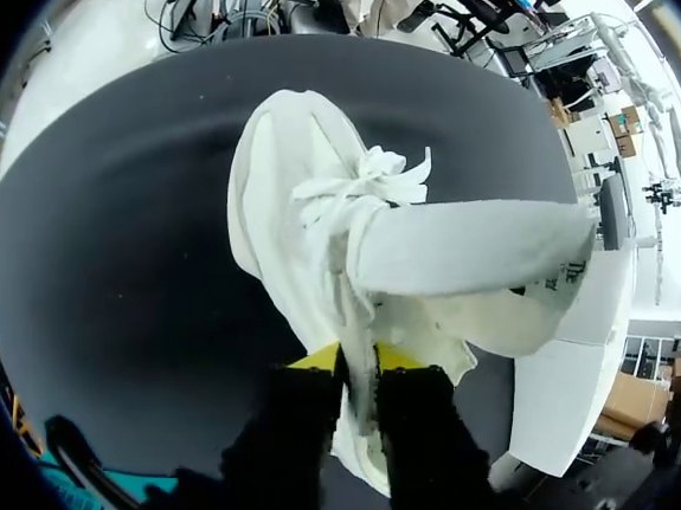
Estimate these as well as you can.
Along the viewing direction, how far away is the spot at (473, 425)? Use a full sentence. The spot at (473, 425) lies at roughly 24.7 cm from the camera.
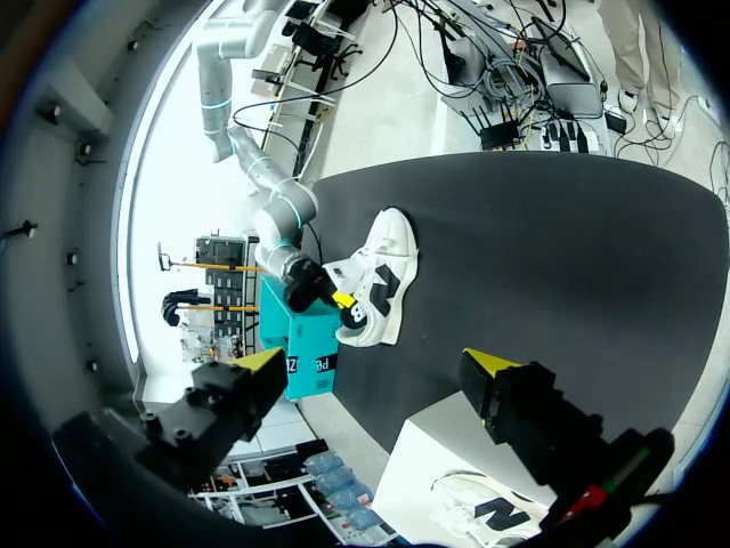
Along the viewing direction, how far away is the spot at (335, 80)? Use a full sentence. The spot at (335, 80) lies at roughly 269.8 cm from the camera.
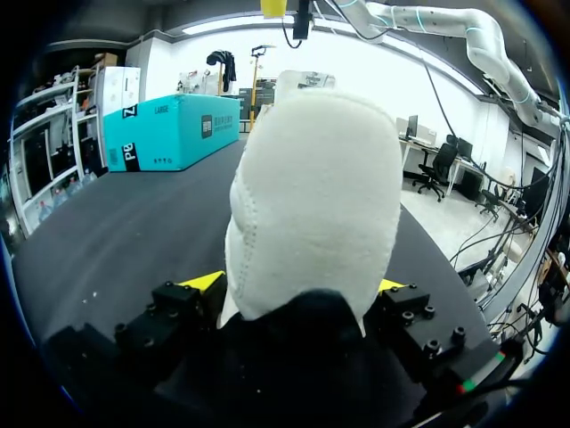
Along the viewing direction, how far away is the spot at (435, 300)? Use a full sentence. The spot at (435, 300) lies at roughly 11.2 cm from the camera.
